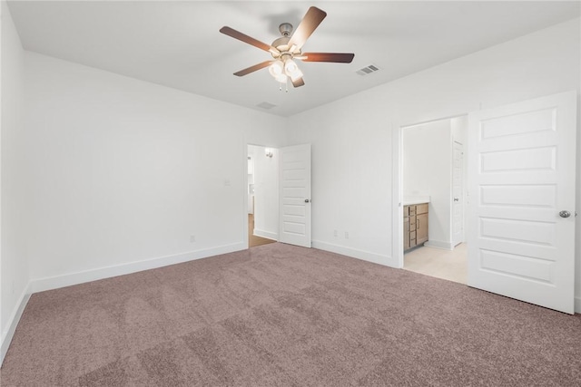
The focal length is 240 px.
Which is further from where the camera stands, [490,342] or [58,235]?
[58,235]

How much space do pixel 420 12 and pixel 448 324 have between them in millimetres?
2948

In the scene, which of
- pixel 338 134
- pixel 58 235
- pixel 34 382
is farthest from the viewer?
pixel 338 134

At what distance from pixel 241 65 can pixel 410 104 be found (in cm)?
253

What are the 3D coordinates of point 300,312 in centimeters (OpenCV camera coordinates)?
(11, 120, 245)

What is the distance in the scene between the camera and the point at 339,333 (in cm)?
209

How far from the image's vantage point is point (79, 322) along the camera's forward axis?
7.57 ft

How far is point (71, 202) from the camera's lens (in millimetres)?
3215

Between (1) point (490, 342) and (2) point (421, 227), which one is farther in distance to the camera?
(2) point (421, 227)

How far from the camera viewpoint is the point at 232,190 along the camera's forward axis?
15.8 feet

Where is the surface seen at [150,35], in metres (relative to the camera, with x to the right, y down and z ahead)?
(-1.54, -1.73, 2.67)

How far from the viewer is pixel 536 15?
2396 mm

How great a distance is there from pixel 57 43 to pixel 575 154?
5.63m

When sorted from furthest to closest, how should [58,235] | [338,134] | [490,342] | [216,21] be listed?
[338,134] → [58,235] → [216,21] → [490,342]

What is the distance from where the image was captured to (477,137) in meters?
2.96

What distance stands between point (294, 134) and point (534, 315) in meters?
4.71

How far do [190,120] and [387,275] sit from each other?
4.07 m

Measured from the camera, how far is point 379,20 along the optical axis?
7.96 feet

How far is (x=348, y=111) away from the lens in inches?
177

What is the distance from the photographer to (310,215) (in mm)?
5121

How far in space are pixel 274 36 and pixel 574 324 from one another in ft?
13.3

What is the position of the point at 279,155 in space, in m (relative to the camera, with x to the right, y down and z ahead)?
(-0.27, -0.90, 5.73)

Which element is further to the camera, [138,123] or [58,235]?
[138,123]
